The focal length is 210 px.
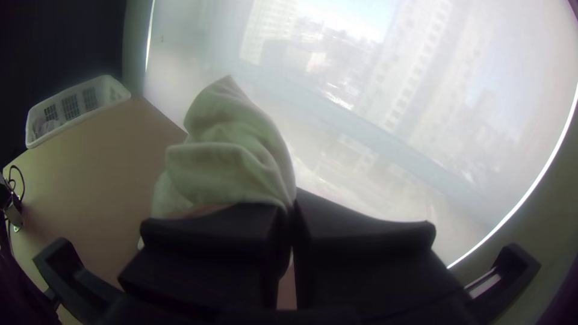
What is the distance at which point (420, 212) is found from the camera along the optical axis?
56.5 cm

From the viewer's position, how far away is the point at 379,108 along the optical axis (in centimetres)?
53.2

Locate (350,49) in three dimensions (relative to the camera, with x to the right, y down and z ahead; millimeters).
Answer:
(164, -241, 507)

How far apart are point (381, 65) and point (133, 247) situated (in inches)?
28.39

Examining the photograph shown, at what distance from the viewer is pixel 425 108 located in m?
0.464

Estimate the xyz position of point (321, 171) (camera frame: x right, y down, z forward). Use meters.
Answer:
(0.110, 0.116, 0.698)

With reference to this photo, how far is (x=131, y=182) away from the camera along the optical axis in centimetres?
40.3

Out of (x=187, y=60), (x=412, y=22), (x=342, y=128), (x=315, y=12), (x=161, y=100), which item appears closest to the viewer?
(x=412, y=22)

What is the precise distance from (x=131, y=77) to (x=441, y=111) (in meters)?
1.762

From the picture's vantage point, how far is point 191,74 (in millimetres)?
816

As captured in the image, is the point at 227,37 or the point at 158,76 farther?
the point at 158,76

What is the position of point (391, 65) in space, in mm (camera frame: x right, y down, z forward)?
(266, -190, 470)

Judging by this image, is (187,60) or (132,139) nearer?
(132,139)

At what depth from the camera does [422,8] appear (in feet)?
1.196

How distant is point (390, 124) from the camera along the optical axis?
0.532 metres

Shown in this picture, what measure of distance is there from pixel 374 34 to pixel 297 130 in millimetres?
387

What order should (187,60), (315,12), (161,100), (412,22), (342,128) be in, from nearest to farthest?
1. (412,22)
2. (315,12)
3. (342,128)
4. (187,60)
5. (161,100)

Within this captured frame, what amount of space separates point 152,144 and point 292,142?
461 millimetres

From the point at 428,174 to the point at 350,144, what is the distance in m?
0.270

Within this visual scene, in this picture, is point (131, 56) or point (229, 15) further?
point (131, 56)

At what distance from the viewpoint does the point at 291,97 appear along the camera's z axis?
25.52 inches

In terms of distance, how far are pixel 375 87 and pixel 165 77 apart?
98.5cm

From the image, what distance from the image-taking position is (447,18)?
33.9cm
